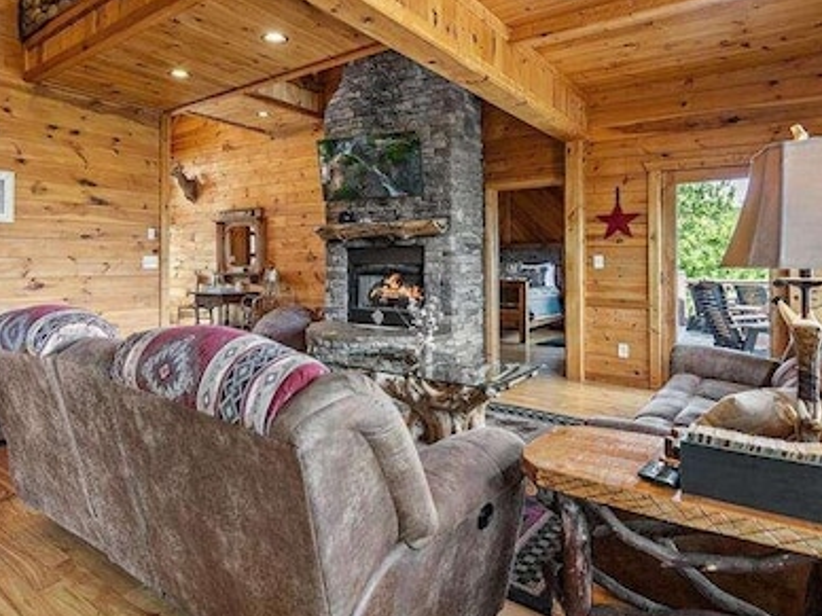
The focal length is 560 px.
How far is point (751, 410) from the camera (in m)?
1.413
